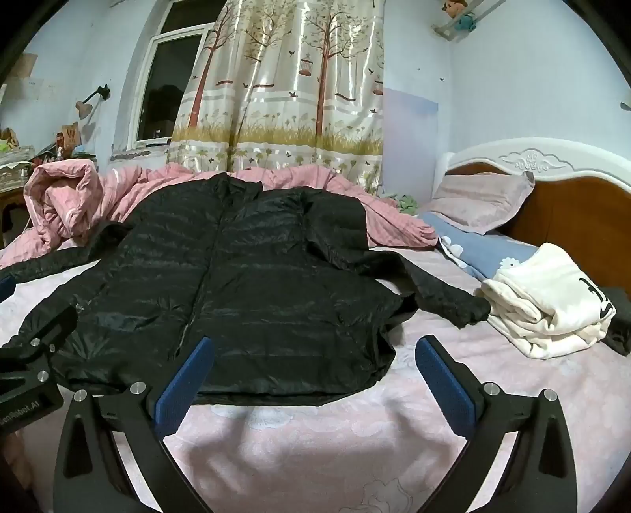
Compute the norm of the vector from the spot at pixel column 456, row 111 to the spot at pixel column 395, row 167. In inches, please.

Roughly 24.3 in.

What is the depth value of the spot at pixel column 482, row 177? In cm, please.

Roughly 83.9 cm.

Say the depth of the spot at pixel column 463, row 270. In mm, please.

Roughly 556 mm.

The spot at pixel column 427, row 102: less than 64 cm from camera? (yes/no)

No.

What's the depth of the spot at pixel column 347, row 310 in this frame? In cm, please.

Roughly 30.4 cm.

